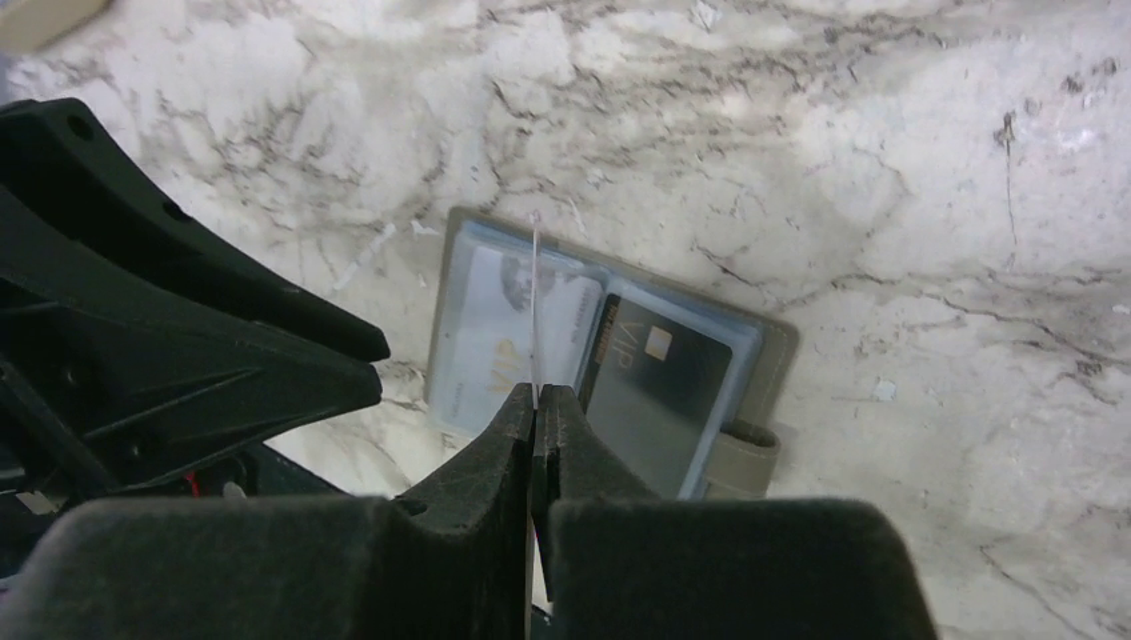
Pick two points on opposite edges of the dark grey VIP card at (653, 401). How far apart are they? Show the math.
Physical span: about 5.2 cm
Edges: (584, 373), (705, 422)
Apparent span = sqrt((705 - 584)^2 + (422 - 373)^2) = 131 px
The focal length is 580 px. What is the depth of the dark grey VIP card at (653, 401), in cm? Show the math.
Distance from the camera = focal length * physical span / apparent span = 580 * 5.2 / 131 = 23.0 cm
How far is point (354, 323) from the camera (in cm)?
20.1
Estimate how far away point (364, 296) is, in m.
0.313
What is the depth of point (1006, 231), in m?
0.167
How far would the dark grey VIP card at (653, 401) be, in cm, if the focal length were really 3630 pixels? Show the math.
Distance from the camera = focal length * physical span / apparent span = 3630 * 5.2 / 131 = 144.1 cm
